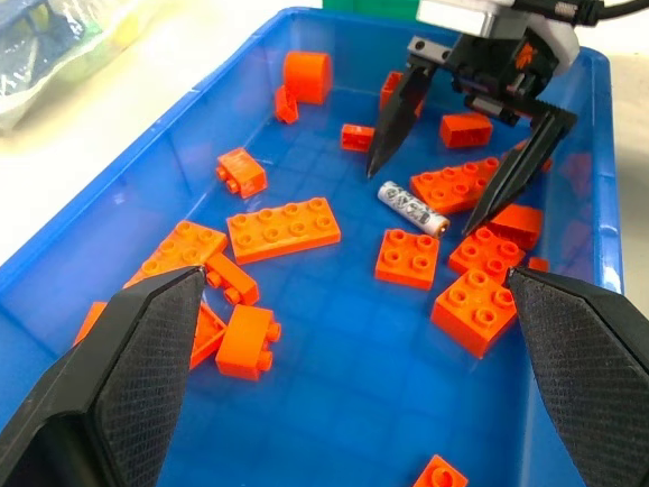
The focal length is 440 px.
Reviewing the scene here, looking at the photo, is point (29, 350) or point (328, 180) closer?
point (29, 350)

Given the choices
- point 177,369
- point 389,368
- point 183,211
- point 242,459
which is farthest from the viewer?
point 183,211

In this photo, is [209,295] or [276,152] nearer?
[209,295]

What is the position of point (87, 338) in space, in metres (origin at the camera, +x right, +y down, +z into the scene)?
(-0.036, 0.014, 0.066)

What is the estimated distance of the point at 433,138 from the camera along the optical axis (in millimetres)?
316

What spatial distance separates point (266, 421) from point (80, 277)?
0.11m

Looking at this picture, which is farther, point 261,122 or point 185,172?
point 261,122

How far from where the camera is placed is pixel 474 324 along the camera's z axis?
0.658 feet

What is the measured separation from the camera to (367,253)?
0.25 metres

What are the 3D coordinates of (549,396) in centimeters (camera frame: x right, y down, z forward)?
(4.3, 2.9, 8.4)

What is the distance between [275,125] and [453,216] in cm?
15.0

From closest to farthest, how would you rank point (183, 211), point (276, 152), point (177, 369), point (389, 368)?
point (177, 369) → point (389, 368) → point (183, 211) → point (276, 152)

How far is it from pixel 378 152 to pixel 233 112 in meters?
0.10

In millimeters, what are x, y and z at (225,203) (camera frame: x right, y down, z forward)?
(-62, -25, 276)

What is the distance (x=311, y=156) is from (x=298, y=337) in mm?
139

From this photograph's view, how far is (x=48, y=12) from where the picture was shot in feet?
1.15

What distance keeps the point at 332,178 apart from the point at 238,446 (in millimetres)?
172

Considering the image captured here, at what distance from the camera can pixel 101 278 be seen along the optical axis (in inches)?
8.45

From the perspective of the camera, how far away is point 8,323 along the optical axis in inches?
6.84

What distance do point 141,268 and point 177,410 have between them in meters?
0.17

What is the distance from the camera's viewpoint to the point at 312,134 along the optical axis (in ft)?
1.06

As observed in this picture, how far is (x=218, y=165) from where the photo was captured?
0.29 meters

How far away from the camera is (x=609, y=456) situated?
0.07 meters
